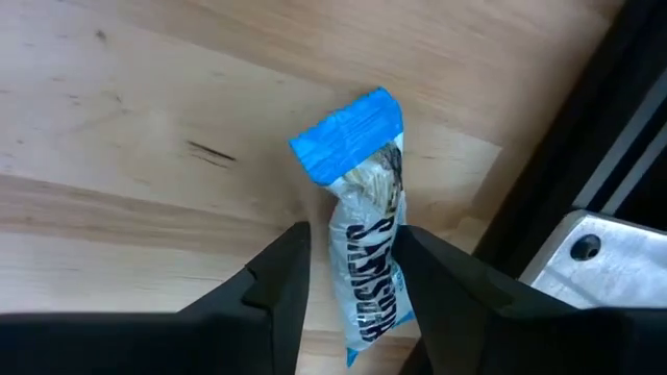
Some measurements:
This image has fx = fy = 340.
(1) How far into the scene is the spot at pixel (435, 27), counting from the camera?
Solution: 88 mm.
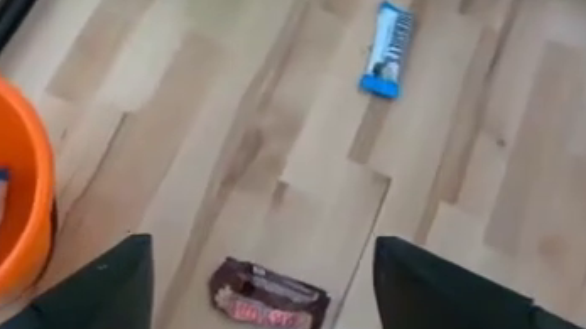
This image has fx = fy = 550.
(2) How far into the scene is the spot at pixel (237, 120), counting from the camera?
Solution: 475 mm.
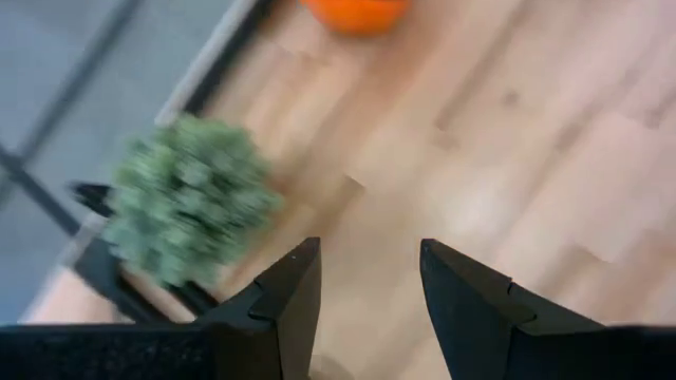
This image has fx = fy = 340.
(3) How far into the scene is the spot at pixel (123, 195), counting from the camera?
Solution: 268 mm.
